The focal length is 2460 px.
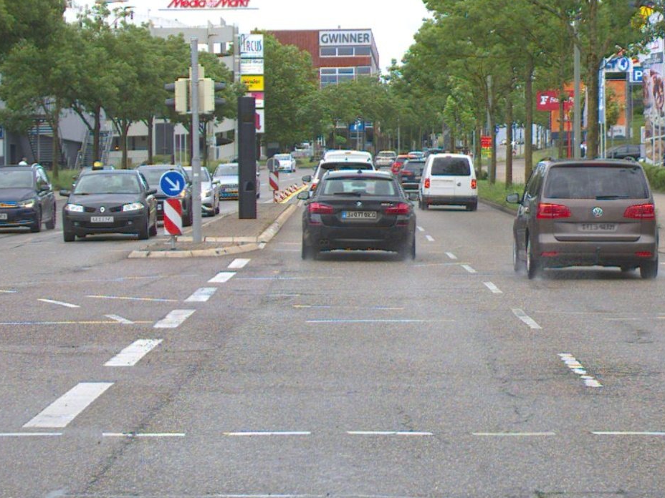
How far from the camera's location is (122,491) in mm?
11156

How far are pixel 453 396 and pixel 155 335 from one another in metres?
5.88

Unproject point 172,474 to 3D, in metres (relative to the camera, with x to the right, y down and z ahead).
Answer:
(-0.77, 1.08, 11.92)

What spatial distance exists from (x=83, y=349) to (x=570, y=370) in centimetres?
402

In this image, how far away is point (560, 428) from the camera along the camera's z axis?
45.7 ft

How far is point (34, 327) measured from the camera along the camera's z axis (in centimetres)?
2219

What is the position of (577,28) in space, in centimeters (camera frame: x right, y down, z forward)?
(693, -622, 6936)

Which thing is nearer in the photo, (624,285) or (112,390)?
(112,390)

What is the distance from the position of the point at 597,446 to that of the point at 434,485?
1878mm

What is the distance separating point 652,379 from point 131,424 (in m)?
4.66

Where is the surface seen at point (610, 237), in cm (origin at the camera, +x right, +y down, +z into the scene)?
(356, -14, 3137)

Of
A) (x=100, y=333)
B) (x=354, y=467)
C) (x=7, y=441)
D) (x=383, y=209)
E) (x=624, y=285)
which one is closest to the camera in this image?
(x=354, y=467)

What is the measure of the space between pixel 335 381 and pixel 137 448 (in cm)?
412

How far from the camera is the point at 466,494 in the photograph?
11.3 m

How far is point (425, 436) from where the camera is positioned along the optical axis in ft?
44.4

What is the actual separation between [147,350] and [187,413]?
503 centimetres

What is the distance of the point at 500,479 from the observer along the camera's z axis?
1182 cm

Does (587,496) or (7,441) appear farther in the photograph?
(7,441)

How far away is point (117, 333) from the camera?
69.8 feet

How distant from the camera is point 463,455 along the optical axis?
42.1ft

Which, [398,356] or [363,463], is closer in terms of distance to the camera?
[363,463]

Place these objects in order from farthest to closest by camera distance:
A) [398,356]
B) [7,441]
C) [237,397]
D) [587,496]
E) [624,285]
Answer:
[624,285] → [398,356] → [237,397] → [7,441] → [587,496]

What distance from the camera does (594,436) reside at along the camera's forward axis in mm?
13619
